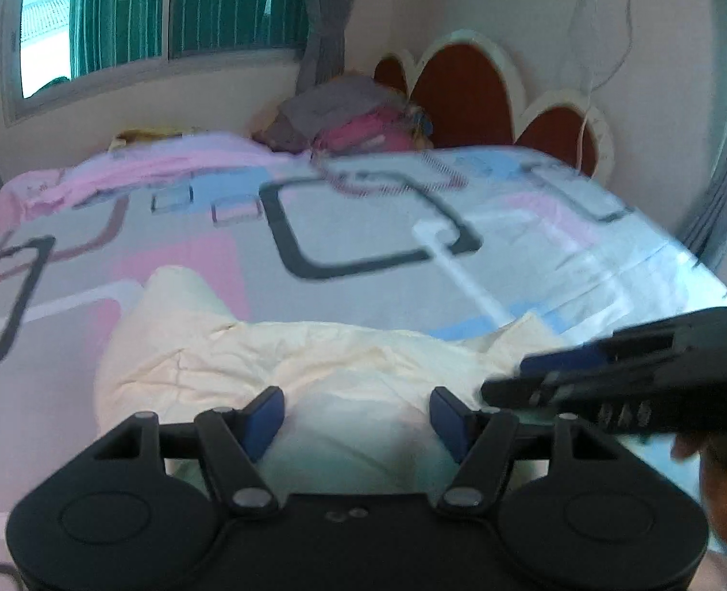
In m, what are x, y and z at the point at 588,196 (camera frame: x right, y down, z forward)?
(0.478, -0.216, 0.640)

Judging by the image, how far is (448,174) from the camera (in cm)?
58.8

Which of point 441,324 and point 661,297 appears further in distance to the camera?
point 661,297

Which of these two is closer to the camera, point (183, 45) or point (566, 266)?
point (566, 266)

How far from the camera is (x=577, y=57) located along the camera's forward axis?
0.845 m

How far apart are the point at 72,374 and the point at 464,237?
417mm

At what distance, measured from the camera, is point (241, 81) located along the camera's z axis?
1.464 m

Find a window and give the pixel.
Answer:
(126, 26)

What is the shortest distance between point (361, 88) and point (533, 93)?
2.402ft

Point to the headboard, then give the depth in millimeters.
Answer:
[463, 88], 1262 millimeters

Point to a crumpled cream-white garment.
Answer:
(291,364)

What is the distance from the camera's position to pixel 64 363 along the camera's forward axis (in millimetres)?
194

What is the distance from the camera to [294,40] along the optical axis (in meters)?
1.484

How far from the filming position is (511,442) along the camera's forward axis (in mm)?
80

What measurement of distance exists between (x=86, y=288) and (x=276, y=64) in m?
1.706

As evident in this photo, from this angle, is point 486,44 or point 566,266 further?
point 486,44

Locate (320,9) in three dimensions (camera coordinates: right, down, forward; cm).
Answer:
(-20.4, -138.7, 132.3)

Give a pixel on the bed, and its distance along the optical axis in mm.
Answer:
(377, 233), 399 mm

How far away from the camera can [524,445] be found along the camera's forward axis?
8.7cm

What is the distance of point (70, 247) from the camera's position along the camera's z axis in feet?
1.045

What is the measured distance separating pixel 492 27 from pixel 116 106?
5.453 ft

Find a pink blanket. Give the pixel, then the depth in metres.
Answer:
(175, 165), 0.584 metres
